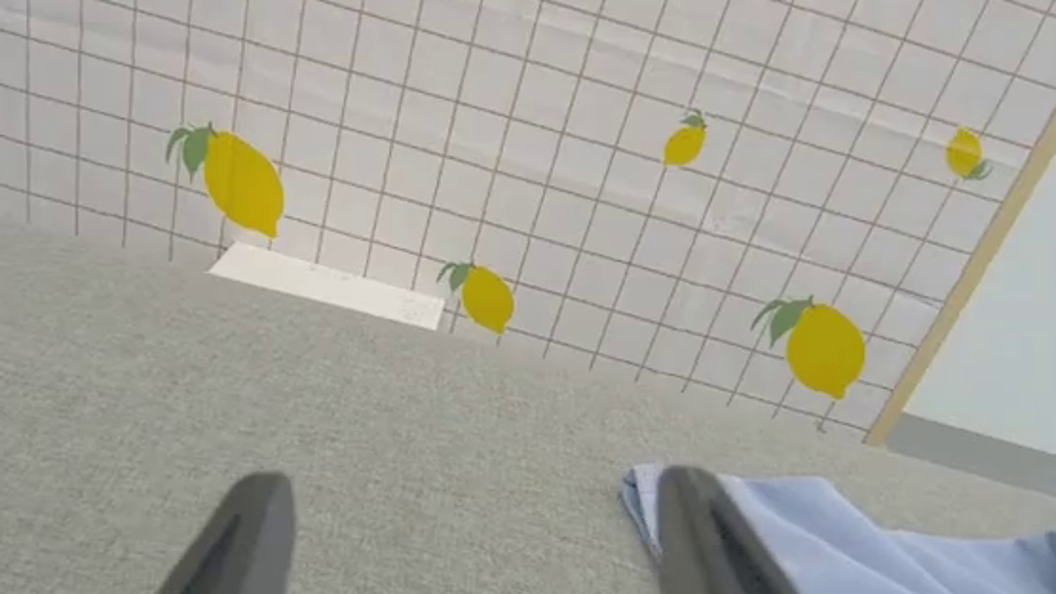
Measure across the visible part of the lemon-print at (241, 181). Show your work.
Physical size ≈ 12.0 cm
Edges: (186, 127), (279, 219)
Size in the image = √((279 - 186)² + (219 - 127)²) = 131 px
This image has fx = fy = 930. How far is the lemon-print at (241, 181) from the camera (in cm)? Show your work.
Distance = focal length · physical size / size in the image = 930 · 12.0 / 131 = 85.2 cm
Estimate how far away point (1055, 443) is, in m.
1.145
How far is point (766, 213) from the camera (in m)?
0.850
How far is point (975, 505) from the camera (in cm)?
39.1
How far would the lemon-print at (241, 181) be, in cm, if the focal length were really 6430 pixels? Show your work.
Distance = focal length · physical size / size in the image = 6430 · 12.0 / 131 = 589.0 cm
